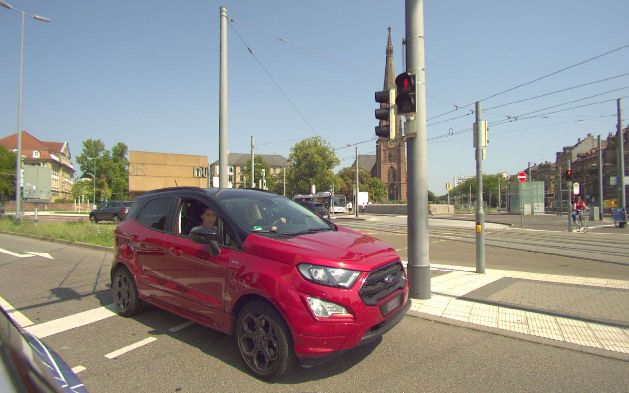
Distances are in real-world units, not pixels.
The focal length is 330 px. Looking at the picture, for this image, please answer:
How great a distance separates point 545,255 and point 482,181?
13.6 ft

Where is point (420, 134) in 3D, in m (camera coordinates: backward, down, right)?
(-4.71, -0.86, 1.60)

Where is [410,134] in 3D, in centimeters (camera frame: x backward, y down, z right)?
(-472, -85, 146)

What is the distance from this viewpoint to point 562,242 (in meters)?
12.0

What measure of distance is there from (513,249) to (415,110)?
7773mm

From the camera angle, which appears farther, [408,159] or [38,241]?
[38,241]

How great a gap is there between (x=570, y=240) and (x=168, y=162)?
40.3 meters

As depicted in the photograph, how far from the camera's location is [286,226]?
4.32 meters

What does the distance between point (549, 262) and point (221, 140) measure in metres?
9.16

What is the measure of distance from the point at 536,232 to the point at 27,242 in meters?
22.4

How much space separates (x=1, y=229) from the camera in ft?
53.1

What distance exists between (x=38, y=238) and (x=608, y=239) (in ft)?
72.0

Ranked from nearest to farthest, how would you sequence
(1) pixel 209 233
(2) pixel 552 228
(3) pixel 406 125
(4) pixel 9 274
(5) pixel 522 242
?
1. (1) pixel 209 233
2. (3) pixel 406 125
3. (4) pixel 9 274
4. (5) pixel 522 242
5. (2) pixel 552 228

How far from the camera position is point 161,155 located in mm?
40793

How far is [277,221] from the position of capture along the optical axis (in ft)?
14.1

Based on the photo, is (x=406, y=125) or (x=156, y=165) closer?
(x=406, y=125)

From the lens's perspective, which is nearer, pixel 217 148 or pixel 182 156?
pixel 217 148

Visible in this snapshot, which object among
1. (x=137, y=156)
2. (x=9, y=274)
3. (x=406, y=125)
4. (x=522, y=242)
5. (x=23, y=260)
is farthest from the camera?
(x=137, y=156)

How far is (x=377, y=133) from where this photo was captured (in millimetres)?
5158

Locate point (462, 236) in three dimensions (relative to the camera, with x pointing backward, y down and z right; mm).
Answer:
(-14564, 1777, 6822)

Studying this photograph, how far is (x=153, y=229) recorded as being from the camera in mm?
3941

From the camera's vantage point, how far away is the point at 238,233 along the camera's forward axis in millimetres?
4515

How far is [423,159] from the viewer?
4704 millimetres
